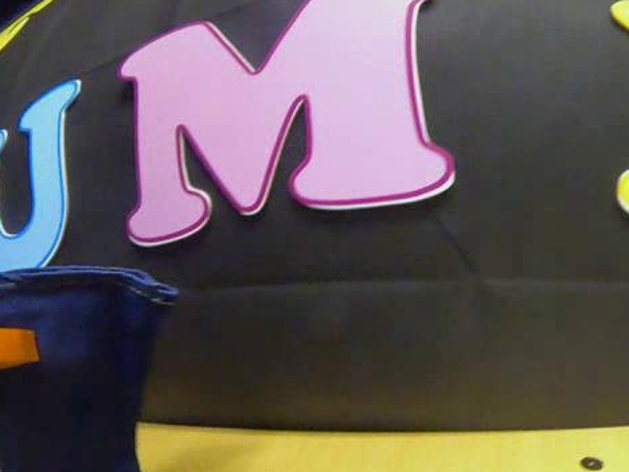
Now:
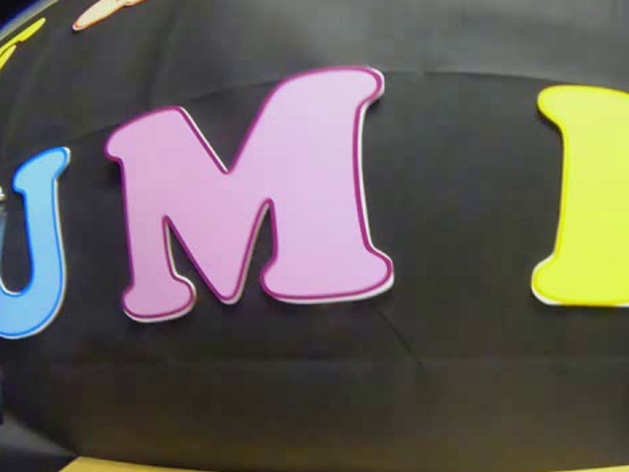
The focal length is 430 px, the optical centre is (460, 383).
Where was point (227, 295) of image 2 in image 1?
[249, 205]
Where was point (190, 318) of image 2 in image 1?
[203, 236]
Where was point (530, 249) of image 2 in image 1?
[614, 155]
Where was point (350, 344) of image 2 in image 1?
[397, 262]
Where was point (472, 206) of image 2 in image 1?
[548, 101]
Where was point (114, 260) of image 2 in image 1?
[122, 182]
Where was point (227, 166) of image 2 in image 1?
[256, 66]
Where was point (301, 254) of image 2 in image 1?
[341, 152]
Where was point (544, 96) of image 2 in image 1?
[619, 6]
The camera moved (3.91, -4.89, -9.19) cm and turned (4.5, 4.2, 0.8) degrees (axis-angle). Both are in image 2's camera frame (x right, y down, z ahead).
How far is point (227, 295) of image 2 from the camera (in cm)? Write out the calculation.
Same point in image 1: (249, 205)
Lens distortion: too large to triangulate
Estimated depth ≈ 44.8 cm
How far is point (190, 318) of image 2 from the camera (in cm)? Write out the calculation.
Same point in image 1: (203, 236)
Lens distortion: too large to triangulate
Estimated depth ≈ 46.0 cm
